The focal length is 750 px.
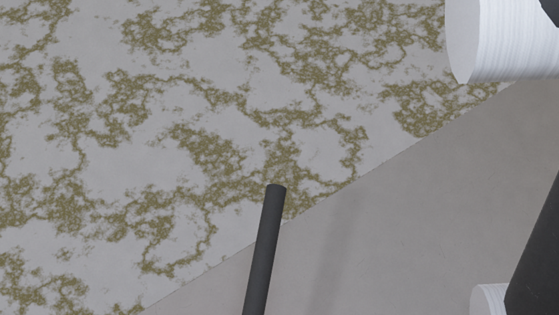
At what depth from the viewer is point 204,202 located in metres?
1.83

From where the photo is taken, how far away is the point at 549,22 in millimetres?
425

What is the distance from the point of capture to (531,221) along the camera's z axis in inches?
36.36

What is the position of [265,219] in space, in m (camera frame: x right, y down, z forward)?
(-0.014, 0.063, 0.775)

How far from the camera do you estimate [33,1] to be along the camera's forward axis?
2238 millimetres

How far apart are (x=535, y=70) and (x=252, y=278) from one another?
0.39m

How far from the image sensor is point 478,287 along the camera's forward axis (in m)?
0.72

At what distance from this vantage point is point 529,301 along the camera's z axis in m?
0.63

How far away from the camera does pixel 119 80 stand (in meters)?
2.06

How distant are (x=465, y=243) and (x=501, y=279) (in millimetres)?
60

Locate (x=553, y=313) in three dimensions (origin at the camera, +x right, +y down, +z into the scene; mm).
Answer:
(227, 129, 625)

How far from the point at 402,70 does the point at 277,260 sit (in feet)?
4.14

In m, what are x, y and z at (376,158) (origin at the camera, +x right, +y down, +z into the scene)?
(0.244, 0.002, 1.899)

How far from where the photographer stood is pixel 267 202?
78.2 centimetres

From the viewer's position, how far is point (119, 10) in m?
2.21

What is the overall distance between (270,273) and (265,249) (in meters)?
0.02

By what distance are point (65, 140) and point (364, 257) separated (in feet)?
4.09

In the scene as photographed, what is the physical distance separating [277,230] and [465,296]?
0.827ft
